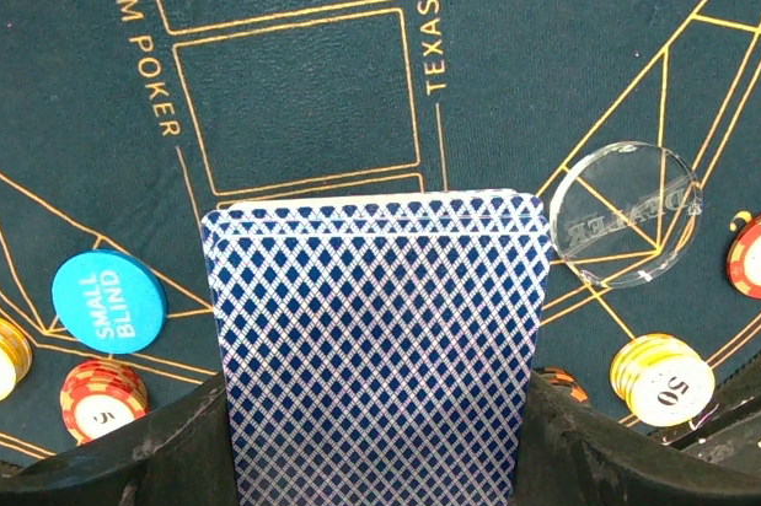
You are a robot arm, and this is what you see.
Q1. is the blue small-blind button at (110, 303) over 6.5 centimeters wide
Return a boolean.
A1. False

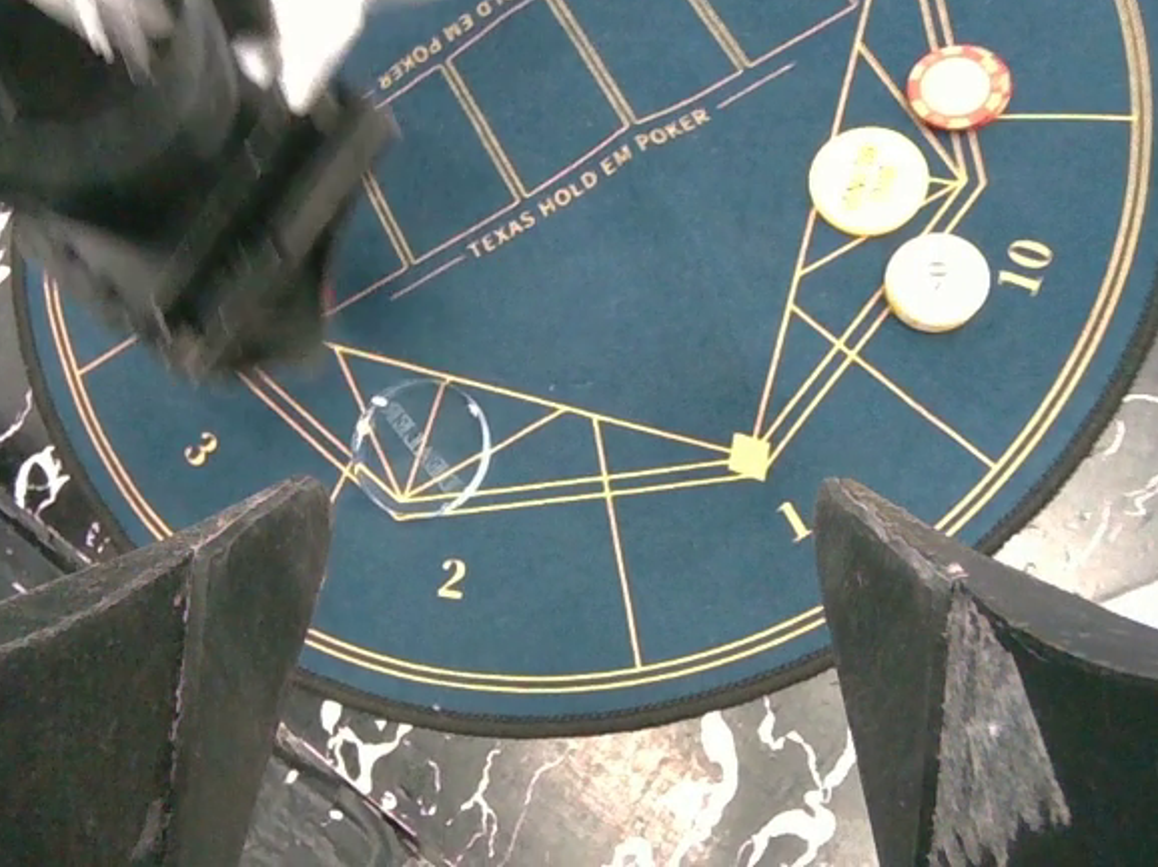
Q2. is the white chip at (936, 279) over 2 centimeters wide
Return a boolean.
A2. True

